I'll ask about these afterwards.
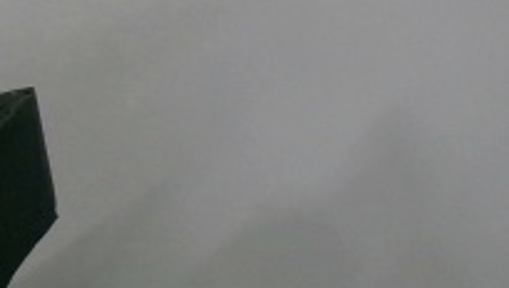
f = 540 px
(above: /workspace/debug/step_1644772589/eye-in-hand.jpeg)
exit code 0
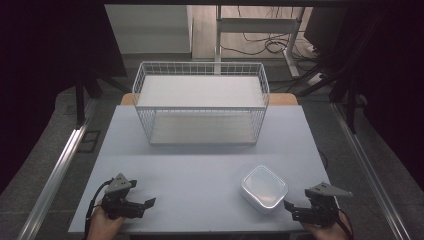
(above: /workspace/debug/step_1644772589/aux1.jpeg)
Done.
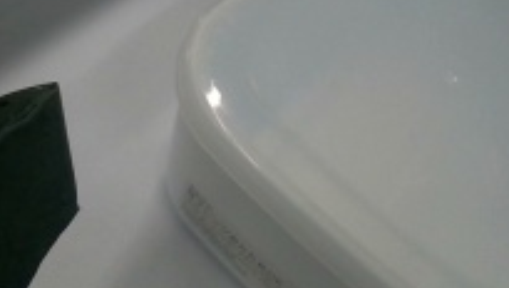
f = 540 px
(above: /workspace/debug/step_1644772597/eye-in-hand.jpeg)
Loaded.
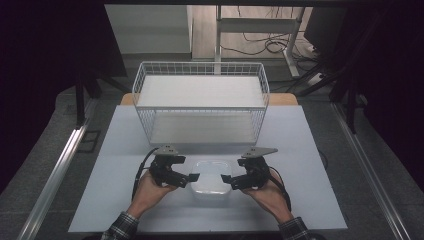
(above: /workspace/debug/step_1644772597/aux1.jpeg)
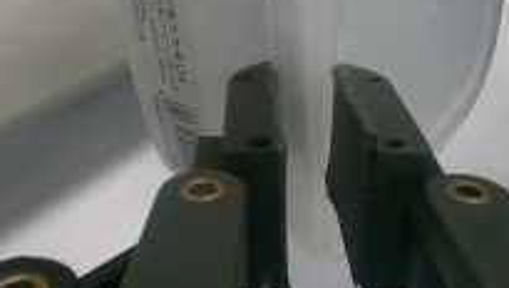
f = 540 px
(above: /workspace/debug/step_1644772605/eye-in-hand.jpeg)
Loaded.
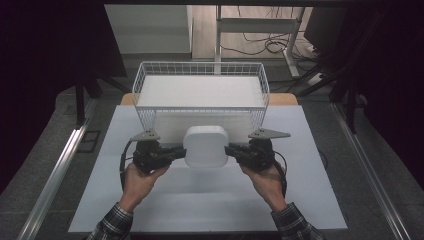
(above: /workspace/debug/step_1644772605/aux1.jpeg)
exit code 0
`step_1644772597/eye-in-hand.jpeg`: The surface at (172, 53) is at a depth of 20.4 cm.
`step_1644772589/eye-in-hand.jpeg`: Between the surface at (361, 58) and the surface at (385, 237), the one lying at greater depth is the surface at (361, 58).
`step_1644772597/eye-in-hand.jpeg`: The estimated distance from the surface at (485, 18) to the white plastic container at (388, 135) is 6.3 cm.
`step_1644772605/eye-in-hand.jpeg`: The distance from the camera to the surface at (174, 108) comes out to 17.1 cm.
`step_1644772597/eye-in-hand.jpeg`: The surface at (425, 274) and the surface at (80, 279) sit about 9.5 cm from each other.
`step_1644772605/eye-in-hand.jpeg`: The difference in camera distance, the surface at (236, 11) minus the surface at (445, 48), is -5.4 cm.
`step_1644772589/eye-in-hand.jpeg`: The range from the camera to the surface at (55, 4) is 15.0 cm.
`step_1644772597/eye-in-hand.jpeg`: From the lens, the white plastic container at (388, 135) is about 13.2 cm away.
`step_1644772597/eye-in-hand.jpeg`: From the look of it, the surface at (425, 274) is 11.6 cm from the camera.
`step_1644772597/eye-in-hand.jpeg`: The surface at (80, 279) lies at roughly 15.5 cm from the camera.
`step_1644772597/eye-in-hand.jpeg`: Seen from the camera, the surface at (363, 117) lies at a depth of 13.2 cm.
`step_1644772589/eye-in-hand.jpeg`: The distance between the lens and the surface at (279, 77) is 14.8 cm.
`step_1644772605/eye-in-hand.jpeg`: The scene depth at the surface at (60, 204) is 25.1 cm.
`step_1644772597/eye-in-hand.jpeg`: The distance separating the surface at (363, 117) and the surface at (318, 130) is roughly 1.4 cm.
